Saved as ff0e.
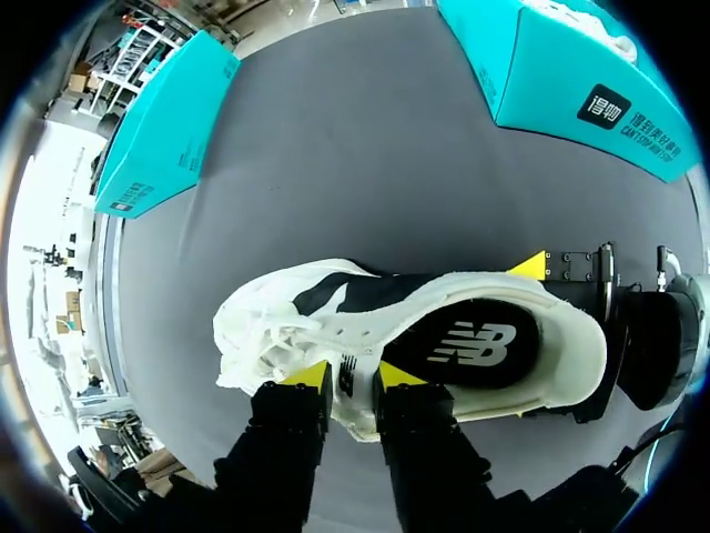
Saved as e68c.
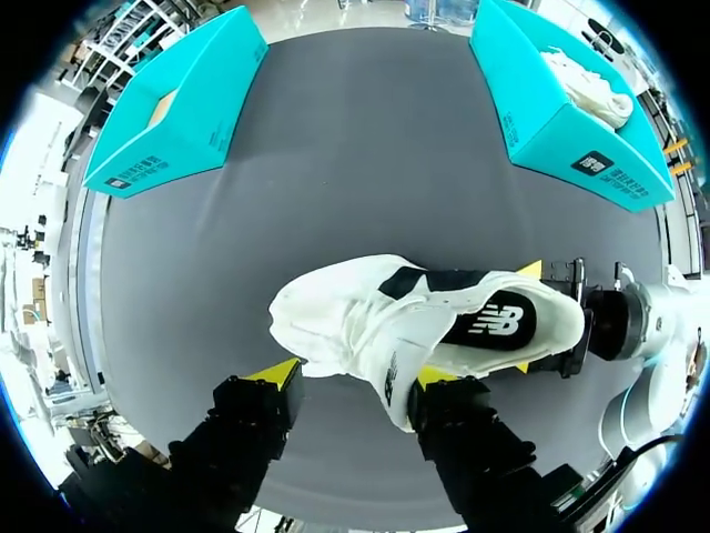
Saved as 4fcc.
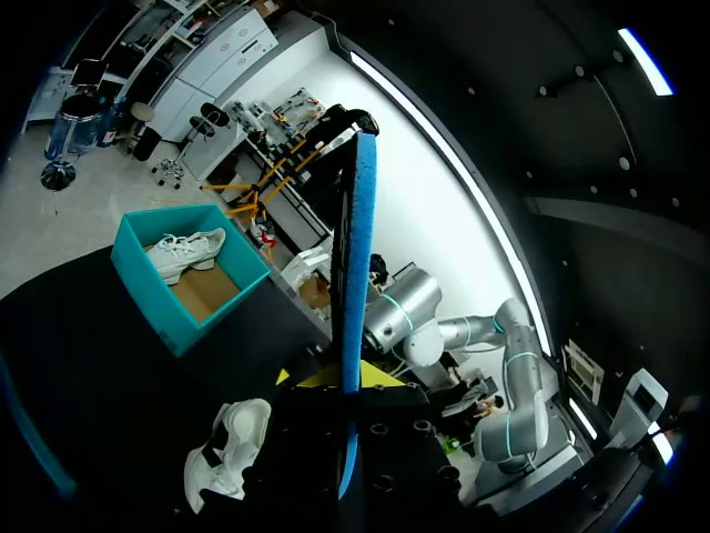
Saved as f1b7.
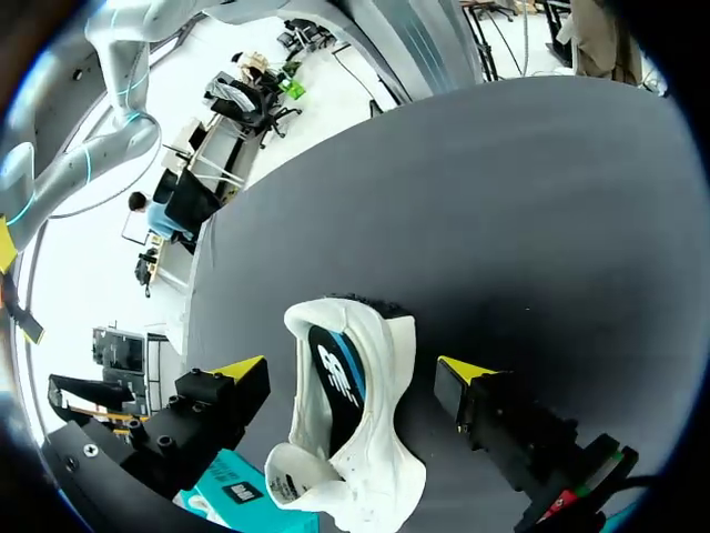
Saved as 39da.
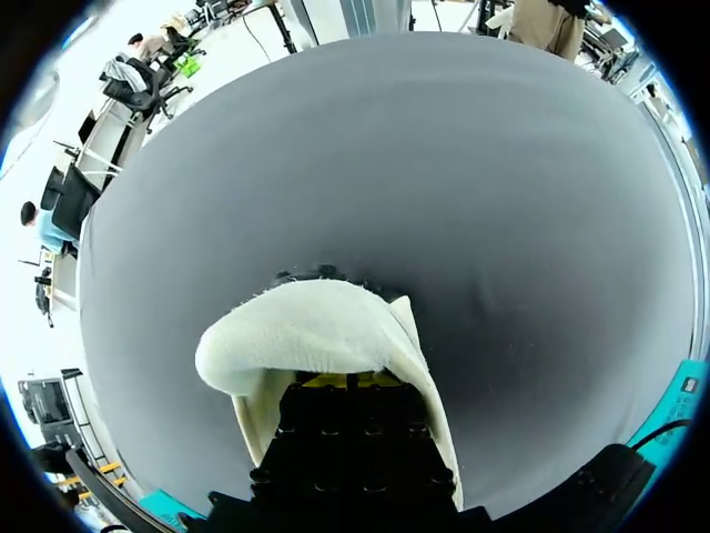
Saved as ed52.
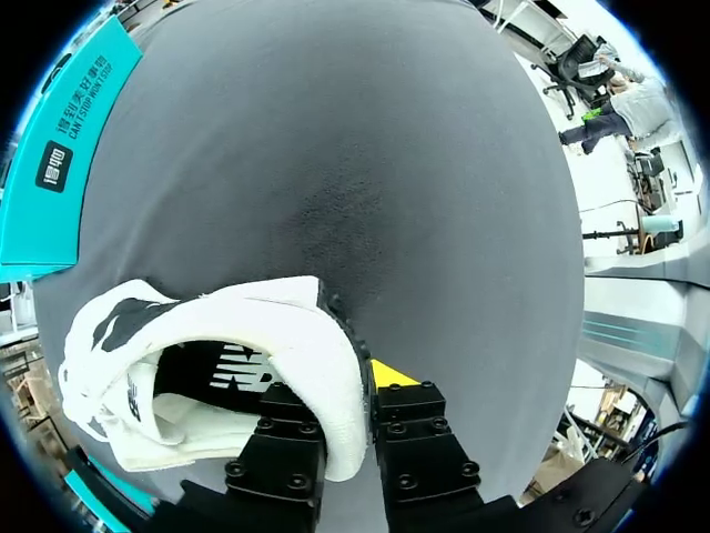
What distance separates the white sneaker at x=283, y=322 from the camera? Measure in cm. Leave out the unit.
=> 8.0
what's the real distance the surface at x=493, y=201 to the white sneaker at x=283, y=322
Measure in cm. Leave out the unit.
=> 20.5
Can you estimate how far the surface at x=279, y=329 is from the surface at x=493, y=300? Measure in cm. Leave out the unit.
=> 18.7
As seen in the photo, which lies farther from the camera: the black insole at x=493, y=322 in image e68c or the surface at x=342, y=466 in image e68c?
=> surface at x=342, y=466 in image e68c
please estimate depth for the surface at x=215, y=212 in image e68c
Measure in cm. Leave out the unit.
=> 28.2
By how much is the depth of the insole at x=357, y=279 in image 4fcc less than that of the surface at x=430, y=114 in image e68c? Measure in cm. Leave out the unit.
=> 17.0
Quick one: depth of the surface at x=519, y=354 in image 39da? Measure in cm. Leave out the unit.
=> 13.0
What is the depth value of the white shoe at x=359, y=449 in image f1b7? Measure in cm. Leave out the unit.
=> 13.3
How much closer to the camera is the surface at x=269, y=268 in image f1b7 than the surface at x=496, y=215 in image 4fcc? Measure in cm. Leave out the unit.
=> 212.2
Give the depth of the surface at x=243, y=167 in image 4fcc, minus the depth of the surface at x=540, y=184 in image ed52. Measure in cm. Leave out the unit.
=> 266.8
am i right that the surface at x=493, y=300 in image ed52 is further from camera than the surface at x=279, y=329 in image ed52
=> Yes
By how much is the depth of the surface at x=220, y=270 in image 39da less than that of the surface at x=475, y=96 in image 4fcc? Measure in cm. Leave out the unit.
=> 181.9
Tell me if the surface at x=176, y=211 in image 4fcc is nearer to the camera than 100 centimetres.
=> Yes
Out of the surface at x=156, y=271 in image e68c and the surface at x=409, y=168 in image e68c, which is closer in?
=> surface at x=409, y=168 in image e68c
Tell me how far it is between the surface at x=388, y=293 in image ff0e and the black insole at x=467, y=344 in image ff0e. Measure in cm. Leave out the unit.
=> 7.1
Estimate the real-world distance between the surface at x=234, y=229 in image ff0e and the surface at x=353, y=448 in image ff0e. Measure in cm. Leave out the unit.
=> 28.2
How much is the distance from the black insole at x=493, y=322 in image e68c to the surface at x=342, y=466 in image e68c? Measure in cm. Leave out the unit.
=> 28.3
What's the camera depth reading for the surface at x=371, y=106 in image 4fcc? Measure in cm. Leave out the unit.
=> 262.9
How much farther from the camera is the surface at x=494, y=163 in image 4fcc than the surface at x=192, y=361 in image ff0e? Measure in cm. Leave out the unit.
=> 206.3
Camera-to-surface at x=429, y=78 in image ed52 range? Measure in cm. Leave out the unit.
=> 17.7
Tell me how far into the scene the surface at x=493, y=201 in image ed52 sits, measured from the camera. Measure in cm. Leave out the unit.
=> 18.4
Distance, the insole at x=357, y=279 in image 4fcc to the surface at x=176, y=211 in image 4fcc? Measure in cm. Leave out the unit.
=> 62.5
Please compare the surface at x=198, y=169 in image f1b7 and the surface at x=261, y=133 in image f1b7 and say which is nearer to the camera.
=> surface at x=198, y=169 in image f1b7
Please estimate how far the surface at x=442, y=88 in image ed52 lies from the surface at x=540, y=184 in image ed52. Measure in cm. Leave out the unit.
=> 15.7
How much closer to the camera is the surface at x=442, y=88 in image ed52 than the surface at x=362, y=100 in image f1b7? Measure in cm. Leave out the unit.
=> 150.9
